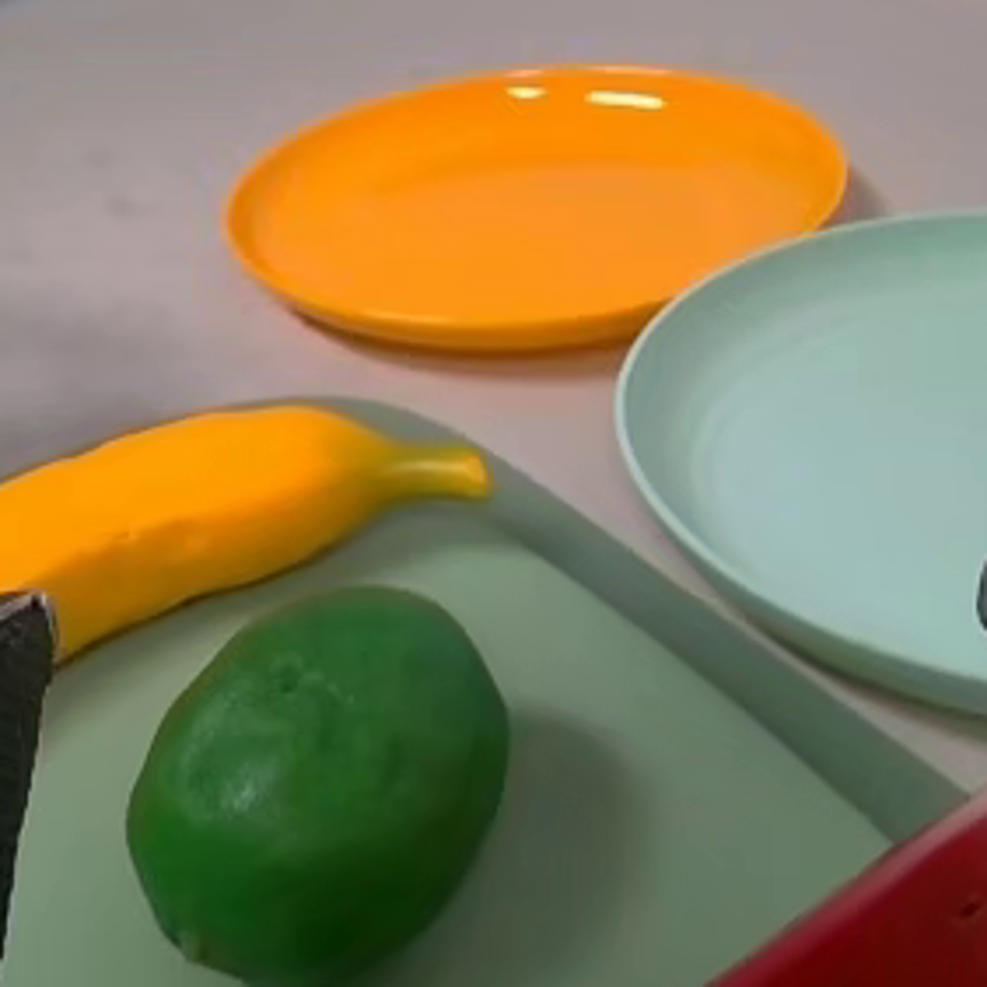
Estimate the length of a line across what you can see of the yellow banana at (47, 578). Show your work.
Physical size ≈ 3.8 cm
Edges: (7, 479), (75, 648)
Size in pixels = √((75 − 7)² + (648 − 479)²) = 182 px
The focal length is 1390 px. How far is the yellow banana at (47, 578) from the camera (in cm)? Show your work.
Distance from the camera = focal length × physical size / size in pixels = 1390 × 3.8 / 182 = 29.0 cm
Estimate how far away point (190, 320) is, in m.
0.43
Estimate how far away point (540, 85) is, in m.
0.53
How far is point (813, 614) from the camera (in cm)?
25.4
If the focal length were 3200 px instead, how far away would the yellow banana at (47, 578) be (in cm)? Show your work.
Distance from the camera = focal length × physical size / size in pixels = 3200 × 3.8 / 182 = 66.8 cm
